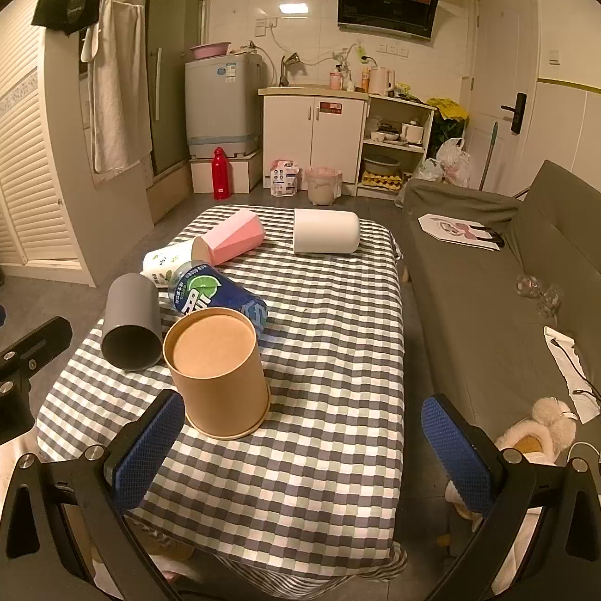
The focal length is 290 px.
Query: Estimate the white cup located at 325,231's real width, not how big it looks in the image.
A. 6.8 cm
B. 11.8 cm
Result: A.
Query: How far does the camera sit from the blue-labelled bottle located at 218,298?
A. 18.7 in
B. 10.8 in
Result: B.
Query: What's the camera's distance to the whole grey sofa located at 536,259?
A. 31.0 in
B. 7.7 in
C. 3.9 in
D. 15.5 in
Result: A.
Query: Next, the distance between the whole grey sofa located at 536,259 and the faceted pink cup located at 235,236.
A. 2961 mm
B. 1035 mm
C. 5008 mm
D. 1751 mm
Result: B.
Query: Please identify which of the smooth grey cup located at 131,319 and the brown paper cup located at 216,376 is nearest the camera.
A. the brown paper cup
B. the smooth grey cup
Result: A.
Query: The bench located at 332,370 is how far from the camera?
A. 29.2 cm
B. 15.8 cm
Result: A.
